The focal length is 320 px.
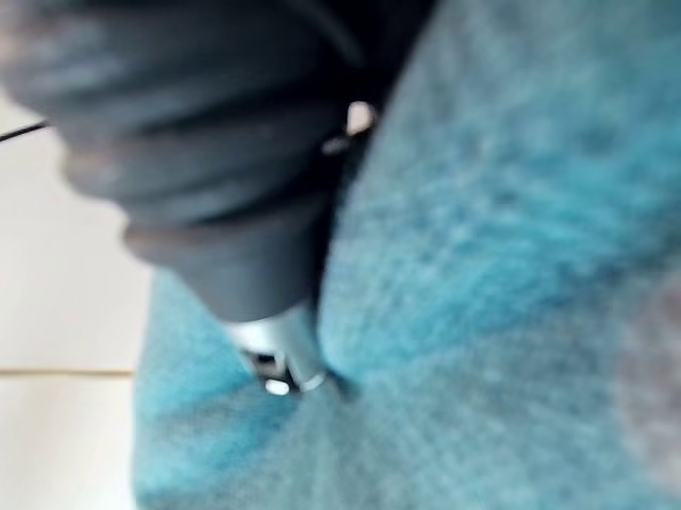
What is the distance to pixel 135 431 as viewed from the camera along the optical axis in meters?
0.102

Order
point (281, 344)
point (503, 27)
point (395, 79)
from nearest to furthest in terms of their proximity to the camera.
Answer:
point (503, 27), point (395, 79), point (281, 344)

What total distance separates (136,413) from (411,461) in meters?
0.086

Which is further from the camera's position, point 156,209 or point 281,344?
point 281,344

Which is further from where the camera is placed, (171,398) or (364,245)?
(171,398)

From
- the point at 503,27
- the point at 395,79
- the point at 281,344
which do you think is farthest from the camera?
the point at 281,344

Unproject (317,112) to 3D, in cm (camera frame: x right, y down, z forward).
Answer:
(-0.3, -2.9, 6.1)

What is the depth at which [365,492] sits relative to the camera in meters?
0.068

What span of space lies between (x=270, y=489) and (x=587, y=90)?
0.104 m

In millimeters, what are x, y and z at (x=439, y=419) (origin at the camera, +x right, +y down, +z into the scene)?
(20, 28, 59)

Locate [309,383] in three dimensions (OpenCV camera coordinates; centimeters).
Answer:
(-0.6, 3.3, 9.1)

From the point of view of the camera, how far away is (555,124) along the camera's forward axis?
37 mm

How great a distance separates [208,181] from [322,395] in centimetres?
6.1

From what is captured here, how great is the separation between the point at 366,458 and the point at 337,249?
0.151ft

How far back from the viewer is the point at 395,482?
6.3 centimetres

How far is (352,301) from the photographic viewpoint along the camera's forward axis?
71mm

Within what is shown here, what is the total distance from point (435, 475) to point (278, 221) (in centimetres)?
5.6

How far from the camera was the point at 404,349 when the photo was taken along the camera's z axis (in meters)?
0.066

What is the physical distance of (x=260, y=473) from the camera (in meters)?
0.088

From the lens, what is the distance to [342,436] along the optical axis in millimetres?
76

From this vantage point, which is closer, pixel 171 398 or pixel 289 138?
pixel 289 138

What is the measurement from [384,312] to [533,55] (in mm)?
45

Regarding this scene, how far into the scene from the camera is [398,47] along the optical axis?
0.189 ft
